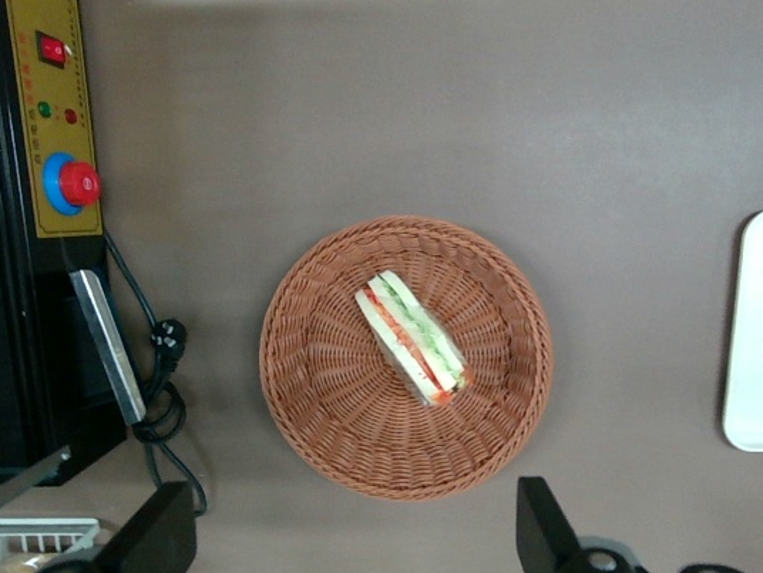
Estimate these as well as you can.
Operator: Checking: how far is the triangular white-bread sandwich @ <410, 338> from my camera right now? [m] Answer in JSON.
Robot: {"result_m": 0.51}
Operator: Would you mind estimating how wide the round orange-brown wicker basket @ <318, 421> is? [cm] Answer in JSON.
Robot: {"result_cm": 29}
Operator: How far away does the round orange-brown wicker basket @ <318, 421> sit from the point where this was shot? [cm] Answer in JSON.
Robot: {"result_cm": 59}
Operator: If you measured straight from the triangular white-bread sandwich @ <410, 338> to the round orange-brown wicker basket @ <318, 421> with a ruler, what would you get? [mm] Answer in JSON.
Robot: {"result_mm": 157}
